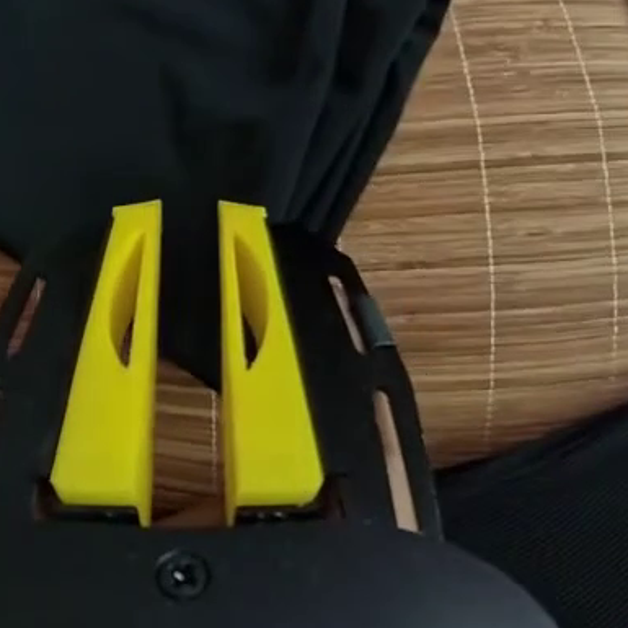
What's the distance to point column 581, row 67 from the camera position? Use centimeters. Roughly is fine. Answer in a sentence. Point column 581, row 67 appears at a camera distance of 21 centimeters.
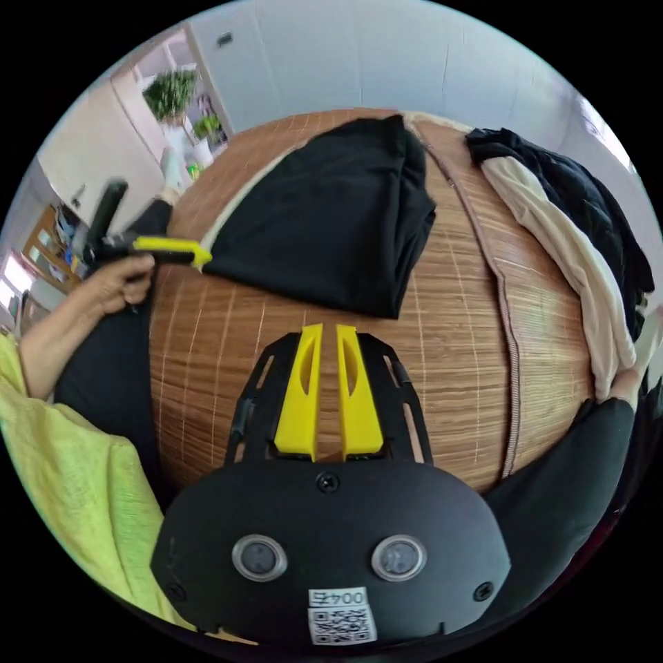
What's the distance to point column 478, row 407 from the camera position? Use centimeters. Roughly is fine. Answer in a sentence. Point column 478, row 407 appears at a camera distance of 18 centimeters.
